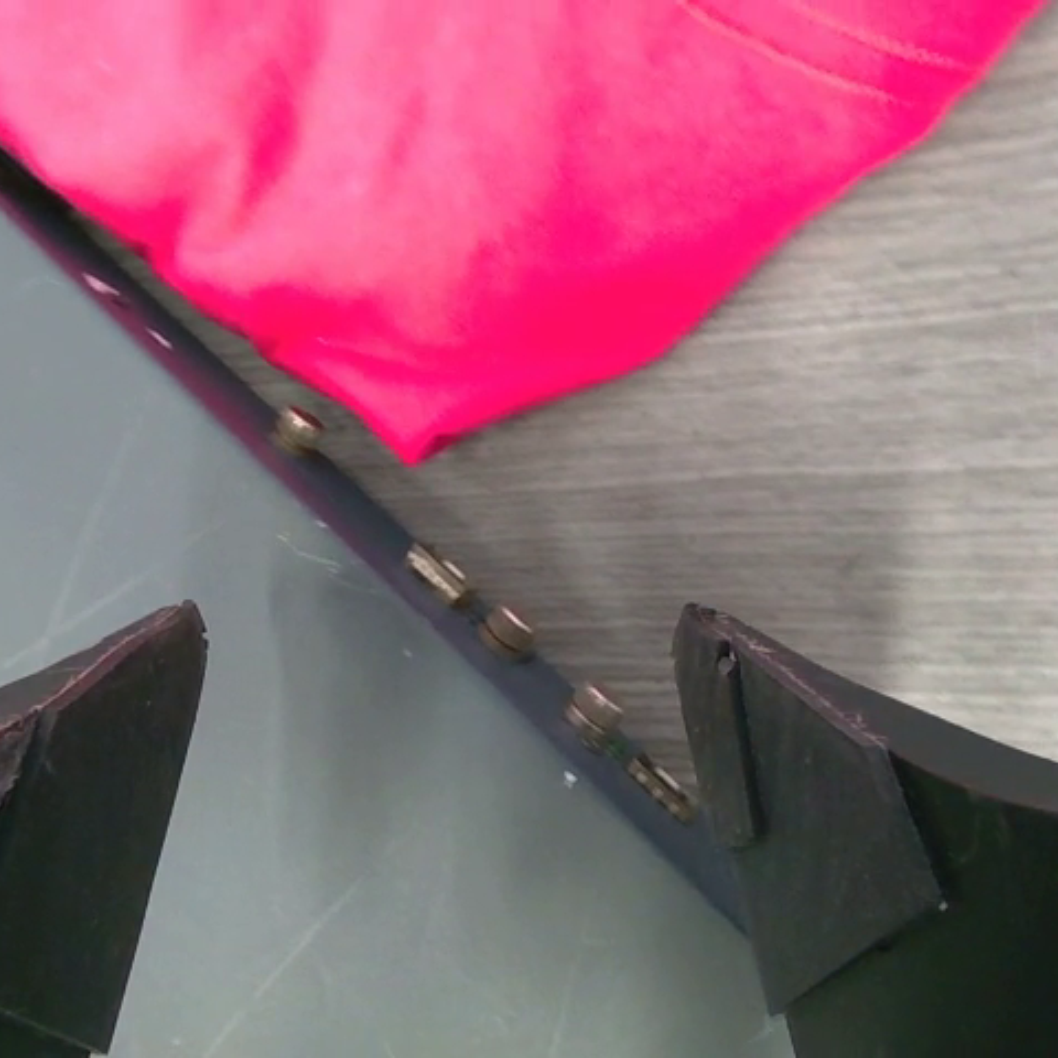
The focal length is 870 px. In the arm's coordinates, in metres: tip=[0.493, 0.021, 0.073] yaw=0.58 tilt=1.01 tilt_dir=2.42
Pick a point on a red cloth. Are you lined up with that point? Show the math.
Red cloth: at (459, 208)
Where the gripper would land if lowered straight down: (495, 628)
Offset right in the picture: about -0.010 m
Offset up in the picture: about 0.091 m
Picture right, in the arm's axes = (cos(yaw), sin(yaw)) = (cos(0.58), sin(0.58)) = (0.836, 0.548)
Picture up, in the arm's axes = (-sin(yaw), cos(yaw)) = (-0.548, 0.836)
Move = offset right * picture right + offset up * picture up = -0.010 * (0.836, 0.548) + 0.091 * (-0.548, 0.836) = (-0.058, 0.071) m
Goal = tip + move = (0.493, 0.021) + (-0.058, 0.071) = (0.435, 0.092) m
Distance to move = sqrt((-0.058)^2 + 0.071^2) = 0.092 m
Lined up (within 0.02 m)? 0.092 >= 0.02, so no
